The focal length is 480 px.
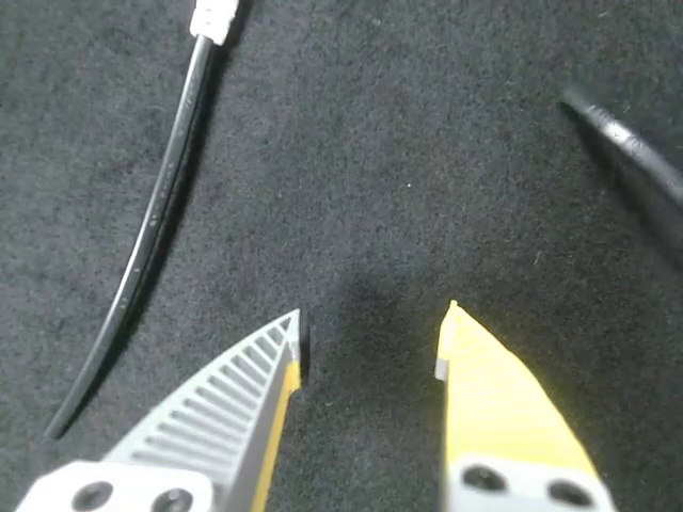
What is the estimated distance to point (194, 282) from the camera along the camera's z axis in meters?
0.149

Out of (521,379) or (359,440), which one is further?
(359,440)

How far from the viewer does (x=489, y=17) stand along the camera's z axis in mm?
147

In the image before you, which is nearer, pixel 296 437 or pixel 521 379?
pixel 521 379

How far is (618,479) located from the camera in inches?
6.15

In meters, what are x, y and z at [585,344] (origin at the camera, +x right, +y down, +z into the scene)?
(0.080, 0.030, 0.153)

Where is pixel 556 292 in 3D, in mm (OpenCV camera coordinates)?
(71, 13, 152)

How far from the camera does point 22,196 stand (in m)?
0.147

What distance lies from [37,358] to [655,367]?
0.193m

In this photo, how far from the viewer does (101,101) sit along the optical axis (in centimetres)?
14.6

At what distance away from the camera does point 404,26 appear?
0.147 m

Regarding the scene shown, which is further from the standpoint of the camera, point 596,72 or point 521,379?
point 596,72

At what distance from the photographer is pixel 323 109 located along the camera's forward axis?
0.484 feet

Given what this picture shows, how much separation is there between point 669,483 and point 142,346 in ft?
0.575

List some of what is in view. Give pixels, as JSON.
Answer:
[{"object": "blurred black cord", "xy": [624, 139]}]

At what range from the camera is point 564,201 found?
15.0 cm

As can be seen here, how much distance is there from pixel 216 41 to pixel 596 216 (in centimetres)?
12.7

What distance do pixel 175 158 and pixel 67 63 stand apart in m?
0.043
